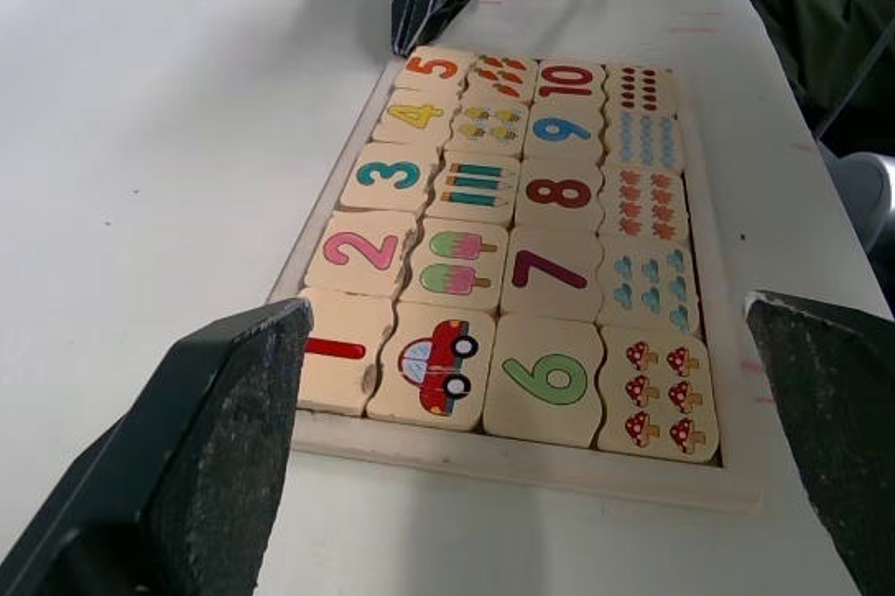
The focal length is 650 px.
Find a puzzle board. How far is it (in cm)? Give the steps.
Position in the image: (514, 211)
Endpoints: (290, 257), (723, 289)
Apparent size = √((723 − 290)² + (289 − 257)²) = 434 px
Physical size ≈ 13.0 cm
Distance = focal length × physical size / apparent size = 650 × 13.0 / 434 = 19.5 cm
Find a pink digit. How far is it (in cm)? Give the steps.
Position in the image: (379, 259)
Endpoints: (323, 247), (395, 253)
Apparent size = √((395 − 323)² + (253 − 247)²) = 72 px
Physical size ≈ 2.3 cm
Distance = focal length × physical size / apparent size = 650 × 2.3 / 72 = 20.8 cm
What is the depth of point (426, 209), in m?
0.212
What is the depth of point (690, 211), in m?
0.216
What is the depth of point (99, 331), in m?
0.178
